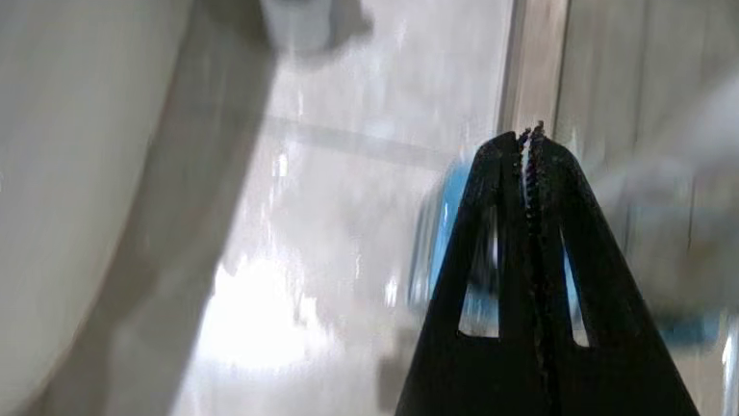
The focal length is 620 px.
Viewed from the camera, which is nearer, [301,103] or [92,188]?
[92,188]

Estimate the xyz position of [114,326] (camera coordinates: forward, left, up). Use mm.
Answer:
(556, 208, -98)

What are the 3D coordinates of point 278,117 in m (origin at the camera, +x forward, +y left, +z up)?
(0.593, 0.081, 0.085)

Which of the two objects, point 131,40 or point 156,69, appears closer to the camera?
point 131,40

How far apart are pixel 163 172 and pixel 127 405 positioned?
0.641ft

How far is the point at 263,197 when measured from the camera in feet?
1.903

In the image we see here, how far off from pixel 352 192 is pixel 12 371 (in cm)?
28.7

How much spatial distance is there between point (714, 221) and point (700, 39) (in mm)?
198

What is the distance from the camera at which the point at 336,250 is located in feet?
1.894

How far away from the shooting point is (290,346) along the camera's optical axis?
0.562 meters

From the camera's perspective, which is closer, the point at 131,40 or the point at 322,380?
the point at 131,40

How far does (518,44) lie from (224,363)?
39.6 cm

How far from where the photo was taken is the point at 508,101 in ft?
1.936

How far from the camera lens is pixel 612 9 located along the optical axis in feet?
1.980

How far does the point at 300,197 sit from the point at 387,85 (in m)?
0.137

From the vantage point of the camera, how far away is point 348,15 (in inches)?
24.18

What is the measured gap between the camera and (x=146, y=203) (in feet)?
1.881

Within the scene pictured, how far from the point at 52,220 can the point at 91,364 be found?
15.9 cm

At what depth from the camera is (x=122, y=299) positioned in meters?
0.560

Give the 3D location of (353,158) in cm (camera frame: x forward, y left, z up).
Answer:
(59.1, 1.3, 4.7)

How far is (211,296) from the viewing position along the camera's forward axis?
564 millimetres
